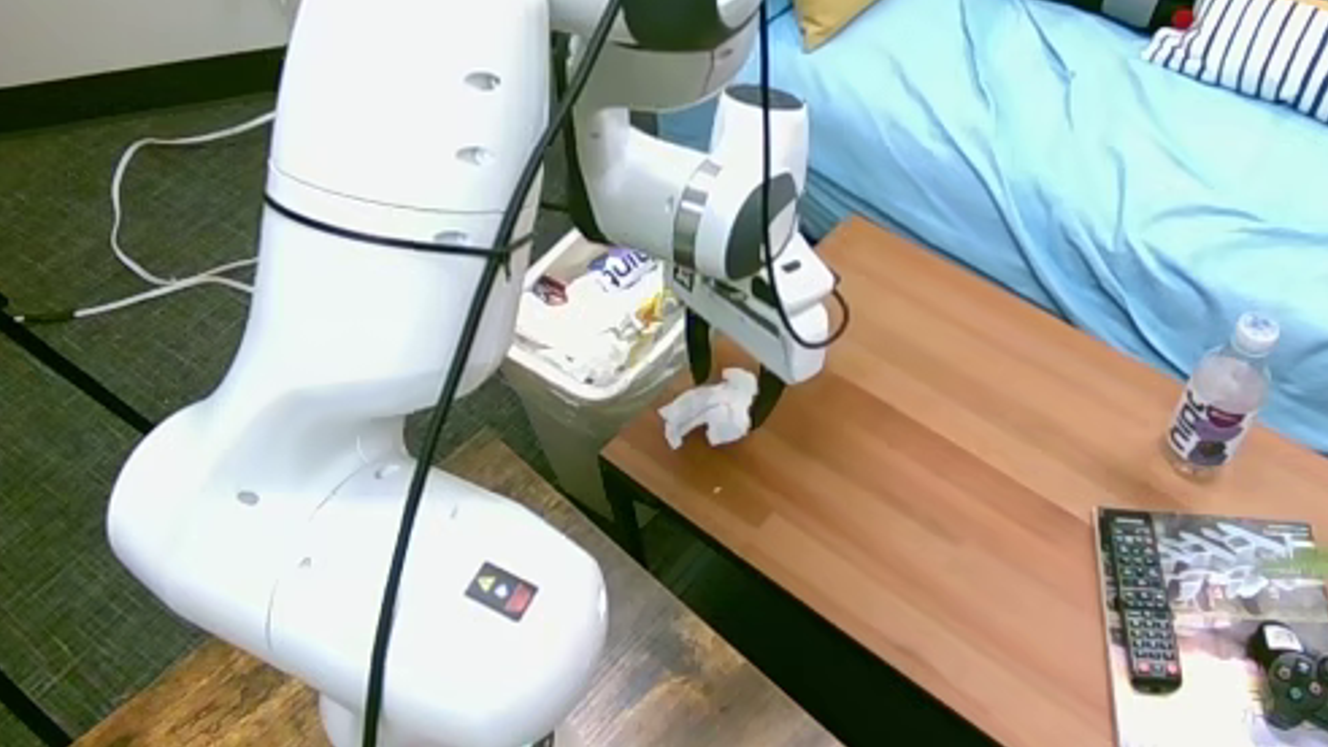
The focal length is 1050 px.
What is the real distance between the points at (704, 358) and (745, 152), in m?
0.31
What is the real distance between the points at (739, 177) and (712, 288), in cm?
20.8
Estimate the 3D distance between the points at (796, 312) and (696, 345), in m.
0.18
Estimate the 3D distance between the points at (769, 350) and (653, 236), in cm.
19.4
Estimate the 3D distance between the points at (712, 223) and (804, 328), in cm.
16.8
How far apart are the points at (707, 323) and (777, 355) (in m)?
0.12
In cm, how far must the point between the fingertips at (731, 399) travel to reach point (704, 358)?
5.0
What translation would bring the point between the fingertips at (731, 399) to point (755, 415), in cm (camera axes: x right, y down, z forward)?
2.5, 1.1, -4.6
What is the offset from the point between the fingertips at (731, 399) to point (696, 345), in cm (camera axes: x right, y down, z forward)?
-3.6, -5.6, -0.5
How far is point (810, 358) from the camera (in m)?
0.96
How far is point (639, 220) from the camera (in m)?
0.84
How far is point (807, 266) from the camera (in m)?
0.95
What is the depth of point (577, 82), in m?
0.72
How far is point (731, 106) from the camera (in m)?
0.88
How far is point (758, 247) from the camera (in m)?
0.83
